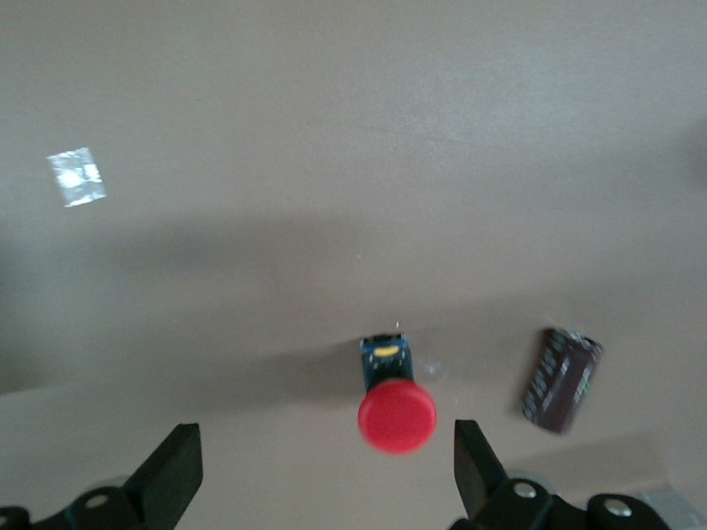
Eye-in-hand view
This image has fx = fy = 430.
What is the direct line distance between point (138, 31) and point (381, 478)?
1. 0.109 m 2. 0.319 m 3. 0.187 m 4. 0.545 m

2

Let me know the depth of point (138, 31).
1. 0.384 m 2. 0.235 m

2

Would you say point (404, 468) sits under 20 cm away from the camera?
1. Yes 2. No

2

